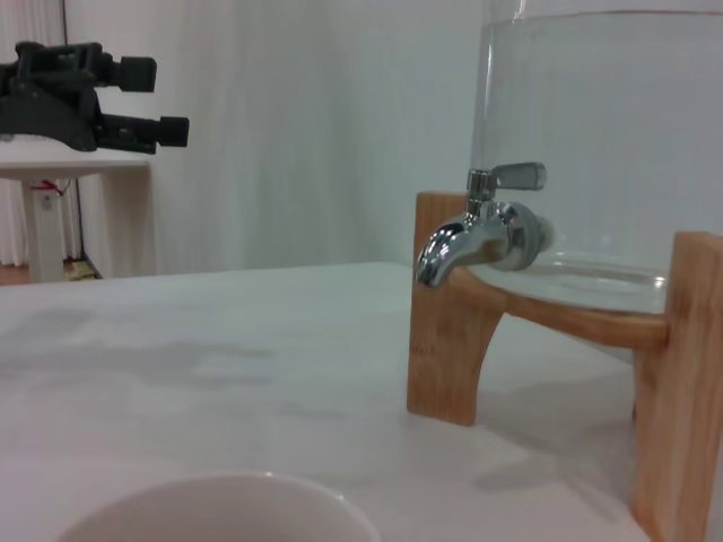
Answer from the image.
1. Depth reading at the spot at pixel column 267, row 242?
approx. 132.9 centimetres
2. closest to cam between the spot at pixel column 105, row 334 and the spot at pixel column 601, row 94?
the spot at pixel column 601, row 94
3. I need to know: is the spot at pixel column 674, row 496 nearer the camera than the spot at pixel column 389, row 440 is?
yes
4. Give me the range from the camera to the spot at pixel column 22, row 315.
approx. 63.1 centimetres
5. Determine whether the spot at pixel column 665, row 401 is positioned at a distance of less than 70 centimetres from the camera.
yes
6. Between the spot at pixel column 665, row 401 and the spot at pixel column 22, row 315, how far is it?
approx. 55.2 centimetres
